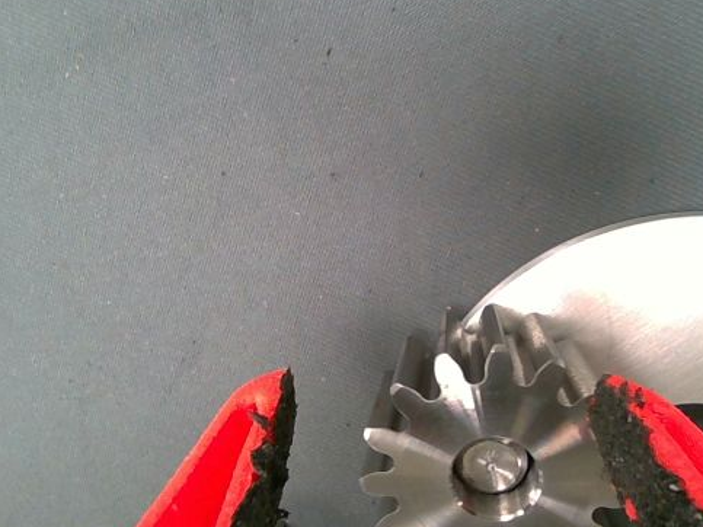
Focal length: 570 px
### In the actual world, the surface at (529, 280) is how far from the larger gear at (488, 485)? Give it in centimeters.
4 centimeters

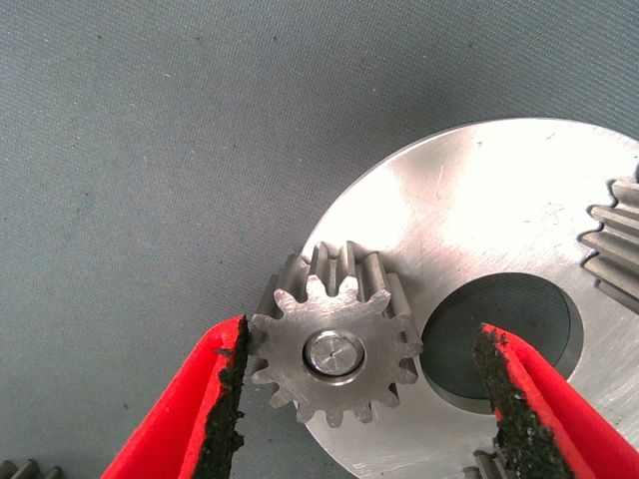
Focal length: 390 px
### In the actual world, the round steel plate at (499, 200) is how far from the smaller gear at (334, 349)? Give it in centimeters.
6 centimeters

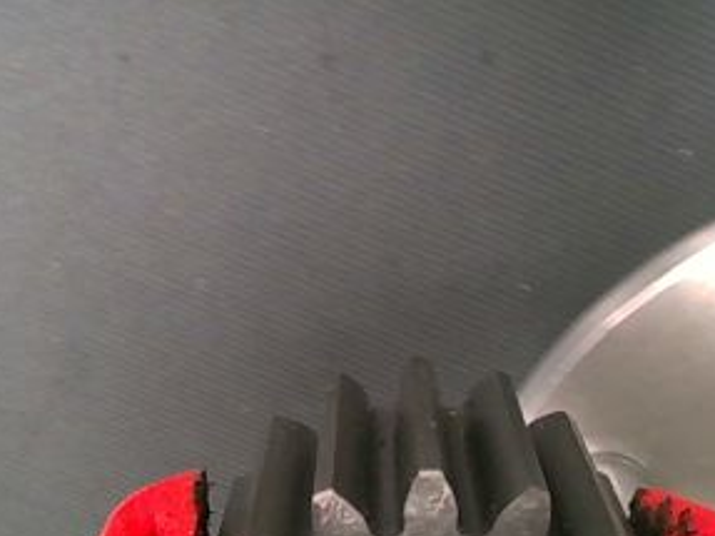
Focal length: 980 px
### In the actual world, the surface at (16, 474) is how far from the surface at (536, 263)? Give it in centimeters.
9 centimeters

